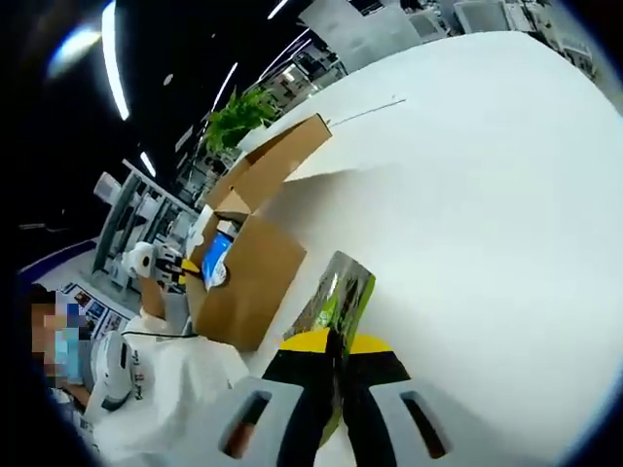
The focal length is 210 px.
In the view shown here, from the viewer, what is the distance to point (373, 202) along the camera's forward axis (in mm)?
252

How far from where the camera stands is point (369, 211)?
24.9 centimetres

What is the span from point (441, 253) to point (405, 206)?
7.2 cm

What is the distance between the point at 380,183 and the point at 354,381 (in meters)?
0.246

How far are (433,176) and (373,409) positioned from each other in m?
0.235

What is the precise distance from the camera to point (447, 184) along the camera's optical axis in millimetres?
193

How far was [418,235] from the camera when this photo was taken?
0.187 m

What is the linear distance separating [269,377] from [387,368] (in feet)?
0.154

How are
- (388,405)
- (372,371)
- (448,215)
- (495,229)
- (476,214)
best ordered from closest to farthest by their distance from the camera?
(388,405) → (372,371) → (495,229) → (476,214) → (448,215)

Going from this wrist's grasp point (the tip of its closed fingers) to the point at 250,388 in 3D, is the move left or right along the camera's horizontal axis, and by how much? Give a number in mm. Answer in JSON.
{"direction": "left", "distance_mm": 37}

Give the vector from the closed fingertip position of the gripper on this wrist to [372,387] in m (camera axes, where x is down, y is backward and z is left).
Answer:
(-0.004, 0.072, -0.004)

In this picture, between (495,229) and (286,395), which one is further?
(495,229)

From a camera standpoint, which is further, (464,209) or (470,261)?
(464,209)

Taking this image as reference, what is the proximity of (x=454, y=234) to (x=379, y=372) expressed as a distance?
143 millimetres

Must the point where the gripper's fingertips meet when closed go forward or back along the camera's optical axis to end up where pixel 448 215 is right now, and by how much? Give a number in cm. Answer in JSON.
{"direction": "forward", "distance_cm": 4.5}

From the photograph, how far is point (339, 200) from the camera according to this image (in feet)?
0.989

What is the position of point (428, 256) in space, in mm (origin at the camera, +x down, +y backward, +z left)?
(17, -170, -92)

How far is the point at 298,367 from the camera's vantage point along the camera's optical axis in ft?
0.234

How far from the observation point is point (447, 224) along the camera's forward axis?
16.9 centimetres

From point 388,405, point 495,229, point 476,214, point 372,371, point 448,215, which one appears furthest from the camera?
point 448,215

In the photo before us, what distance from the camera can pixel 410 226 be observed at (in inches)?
7.76

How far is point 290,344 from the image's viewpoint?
0.290ft

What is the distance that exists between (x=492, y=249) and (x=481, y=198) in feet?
0.184

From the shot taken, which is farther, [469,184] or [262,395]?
[469,184]

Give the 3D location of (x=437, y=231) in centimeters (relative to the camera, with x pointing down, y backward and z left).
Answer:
(-0.6, -17.4, -10.3)

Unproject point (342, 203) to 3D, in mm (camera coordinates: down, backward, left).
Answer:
(-49, -293, -21)

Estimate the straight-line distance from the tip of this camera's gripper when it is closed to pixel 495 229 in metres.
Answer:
0.146
